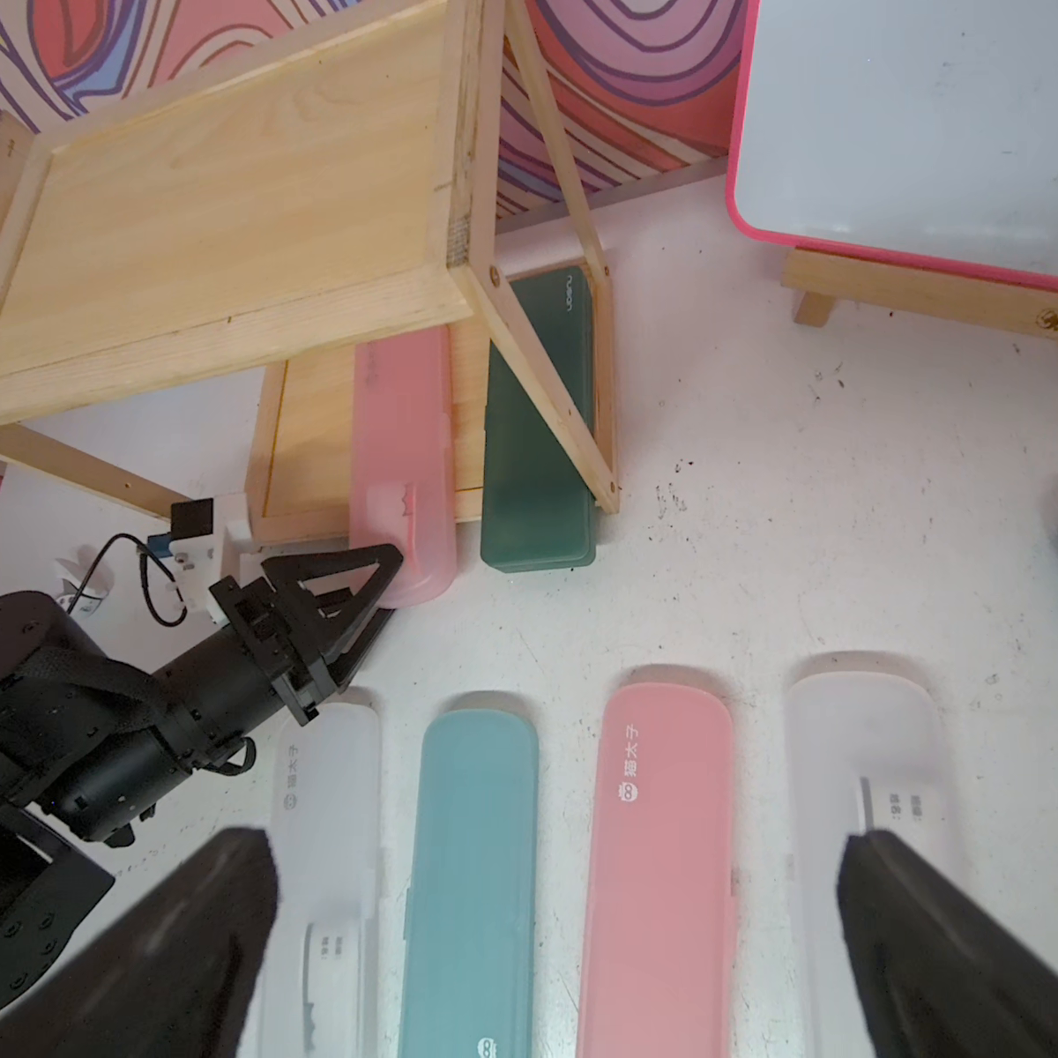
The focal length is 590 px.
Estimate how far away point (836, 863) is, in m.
0.297
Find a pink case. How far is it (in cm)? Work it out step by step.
Location: (661, 897)
Endpoints: (590, 868), (730, 876)
Size in pixels = sqrt((730 - 590)^2 + (876 - 868)^2) = 140 px
True size ≈ 7.5 cm
Distance = focal length * true size / size in pixels = 590 * 7.5 / 140 = 31.6 cm
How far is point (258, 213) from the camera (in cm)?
26.8
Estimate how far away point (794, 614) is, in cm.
35.0
